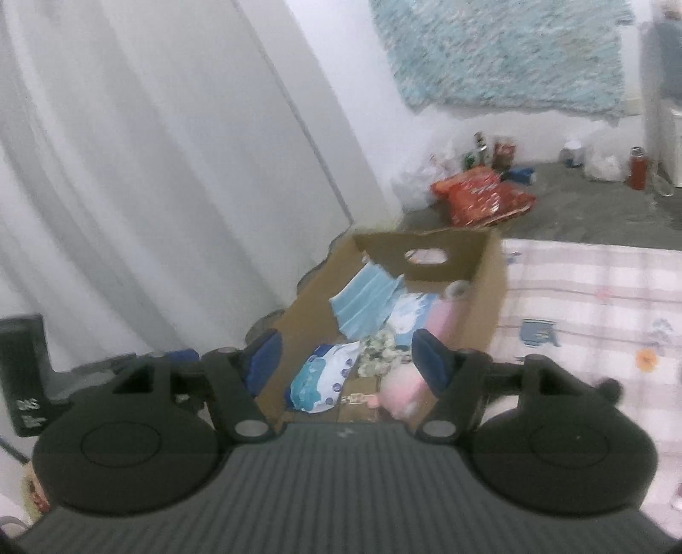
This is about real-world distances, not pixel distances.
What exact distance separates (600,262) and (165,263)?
1299 millimetres

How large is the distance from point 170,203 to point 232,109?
496 mm

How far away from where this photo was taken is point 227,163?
122.3 cm

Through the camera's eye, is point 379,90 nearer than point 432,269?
No

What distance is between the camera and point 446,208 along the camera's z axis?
4.999 ft

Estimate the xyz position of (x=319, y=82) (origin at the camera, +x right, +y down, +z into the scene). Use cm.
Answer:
(-10.3, -82.5, 126.7)

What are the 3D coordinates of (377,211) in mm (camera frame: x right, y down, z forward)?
(181, -281, 1648)

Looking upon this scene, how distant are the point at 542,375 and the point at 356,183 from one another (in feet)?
5.168

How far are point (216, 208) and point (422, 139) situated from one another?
49.44 inches

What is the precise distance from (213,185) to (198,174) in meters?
0.081

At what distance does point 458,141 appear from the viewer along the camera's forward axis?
1694mm

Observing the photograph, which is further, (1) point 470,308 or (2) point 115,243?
(2) point 115,243

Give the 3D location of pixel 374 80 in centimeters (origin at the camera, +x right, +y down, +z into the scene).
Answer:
(16.9, -97.5, 147.6)

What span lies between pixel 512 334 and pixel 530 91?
1476 mm

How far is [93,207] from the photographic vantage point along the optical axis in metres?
0.867

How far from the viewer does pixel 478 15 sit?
110.9 cm

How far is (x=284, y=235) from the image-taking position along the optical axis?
4.821ft

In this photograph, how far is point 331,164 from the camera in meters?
1.581

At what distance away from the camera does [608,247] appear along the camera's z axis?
1.361 ft

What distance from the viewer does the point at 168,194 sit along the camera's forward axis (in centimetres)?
106.6

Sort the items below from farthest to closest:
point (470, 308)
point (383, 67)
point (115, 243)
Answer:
point (383, 67), point (115, 243), point (470, 308)

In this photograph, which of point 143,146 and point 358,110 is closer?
point 143,146

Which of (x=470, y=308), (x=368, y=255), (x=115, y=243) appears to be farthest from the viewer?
(x=115, y=243)
